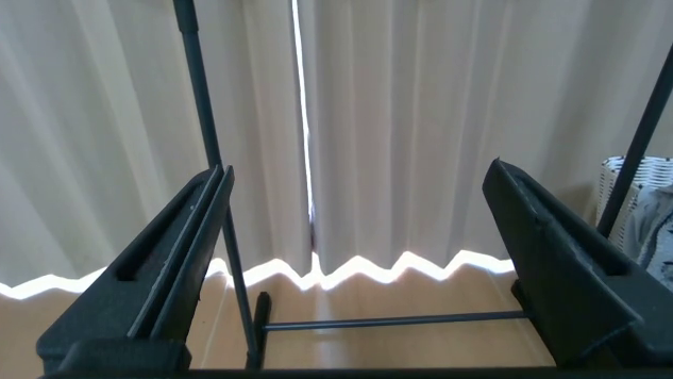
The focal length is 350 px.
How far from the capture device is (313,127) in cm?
83.0

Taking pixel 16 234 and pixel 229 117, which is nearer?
pixel 229 117

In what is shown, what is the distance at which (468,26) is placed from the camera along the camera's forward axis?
738 mm

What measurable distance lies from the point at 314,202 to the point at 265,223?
0.173 metres

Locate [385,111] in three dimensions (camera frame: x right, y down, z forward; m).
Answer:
(0.114, -0.185, 0.816)

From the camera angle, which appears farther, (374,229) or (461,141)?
(374,229)

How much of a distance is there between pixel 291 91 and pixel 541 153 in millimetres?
652

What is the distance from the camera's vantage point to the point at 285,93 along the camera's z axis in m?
0.799

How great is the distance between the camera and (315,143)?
33.46 inches

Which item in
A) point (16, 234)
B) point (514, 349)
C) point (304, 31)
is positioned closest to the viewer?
point (304, 31)

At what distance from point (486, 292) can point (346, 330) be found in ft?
1.383

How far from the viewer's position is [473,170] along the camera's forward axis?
92.0 centimetres

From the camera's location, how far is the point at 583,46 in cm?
76.3

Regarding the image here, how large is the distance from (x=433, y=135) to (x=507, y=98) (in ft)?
0.627

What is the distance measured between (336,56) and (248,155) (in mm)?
333

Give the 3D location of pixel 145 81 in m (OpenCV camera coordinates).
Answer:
(-0.434, -0.245, 0.773)

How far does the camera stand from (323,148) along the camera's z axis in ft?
2.826

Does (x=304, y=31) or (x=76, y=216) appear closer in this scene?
(x=304, y=31)

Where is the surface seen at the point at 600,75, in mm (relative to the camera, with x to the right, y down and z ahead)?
(606, -263, 796)

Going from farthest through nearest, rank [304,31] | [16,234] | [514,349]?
1. [16,234]
2. [514,349]
3. [304,31]

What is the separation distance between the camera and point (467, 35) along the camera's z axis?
747 mm

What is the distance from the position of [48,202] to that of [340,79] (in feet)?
2.850

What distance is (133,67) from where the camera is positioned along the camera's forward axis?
75.2 centimetres
